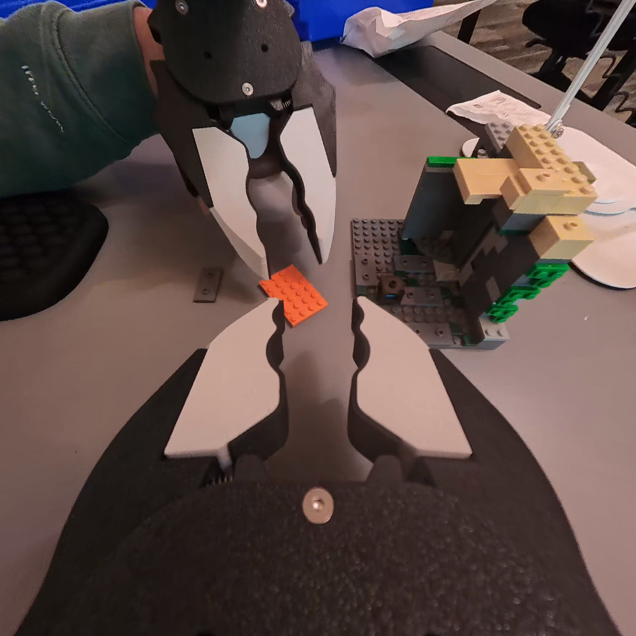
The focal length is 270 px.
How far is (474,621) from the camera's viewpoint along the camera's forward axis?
0.038m

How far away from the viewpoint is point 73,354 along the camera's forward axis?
0.184 meters

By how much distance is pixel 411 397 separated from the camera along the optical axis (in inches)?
2.98

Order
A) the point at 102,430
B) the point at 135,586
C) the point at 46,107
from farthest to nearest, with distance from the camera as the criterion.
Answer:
the point at 46,107 > the point at 102,430 > the point at 135,586

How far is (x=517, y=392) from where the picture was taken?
6.80 inches

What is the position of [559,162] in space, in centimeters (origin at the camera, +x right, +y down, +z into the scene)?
(12.1, -7.8, 13.3)

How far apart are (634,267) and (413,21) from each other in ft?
1.287

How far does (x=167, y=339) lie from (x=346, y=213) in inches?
7.47

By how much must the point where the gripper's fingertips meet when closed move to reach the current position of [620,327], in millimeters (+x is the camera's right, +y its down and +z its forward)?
(223, 16, 53)

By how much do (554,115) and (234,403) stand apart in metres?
0.410

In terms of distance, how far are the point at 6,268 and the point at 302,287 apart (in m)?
0.217

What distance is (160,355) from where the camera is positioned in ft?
0.604

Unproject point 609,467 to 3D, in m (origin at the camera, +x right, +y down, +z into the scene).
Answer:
(0.166, 0.085, 0.152)

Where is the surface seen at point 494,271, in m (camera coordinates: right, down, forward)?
(0.110, -0.029, 0.167)

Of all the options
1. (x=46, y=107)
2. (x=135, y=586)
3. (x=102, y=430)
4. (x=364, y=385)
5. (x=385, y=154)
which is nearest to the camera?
(x=135, y=586)

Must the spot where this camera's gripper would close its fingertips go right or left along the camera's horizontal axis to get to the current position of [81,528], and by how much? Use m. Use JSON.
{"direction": "left", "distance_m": 0.044}

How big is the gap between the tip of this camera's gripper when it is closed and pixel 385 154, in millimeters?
256

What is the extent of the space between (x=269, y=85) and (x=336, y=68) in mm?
391

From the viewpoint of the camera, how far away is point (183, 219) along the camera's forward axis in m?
0.251

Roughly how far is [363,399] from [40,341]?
0.779 ft

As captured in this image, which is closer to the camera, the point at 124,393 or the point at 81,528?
the point at 81,528

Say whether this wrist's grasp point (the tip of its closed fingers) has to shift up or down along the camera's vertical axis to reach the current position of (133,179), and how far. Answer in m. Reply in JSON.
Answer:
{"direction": "up", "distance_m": 0.138}

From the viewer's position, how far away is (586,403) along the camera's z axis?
0.169 metres

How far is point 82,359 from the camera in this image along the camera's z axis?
0.182 metres

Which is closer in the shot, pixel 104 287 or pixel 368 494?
pixel 368 494

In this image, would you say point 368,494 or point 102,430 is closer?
point 368,494

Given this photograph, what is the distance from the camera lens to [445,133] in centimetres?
33.1
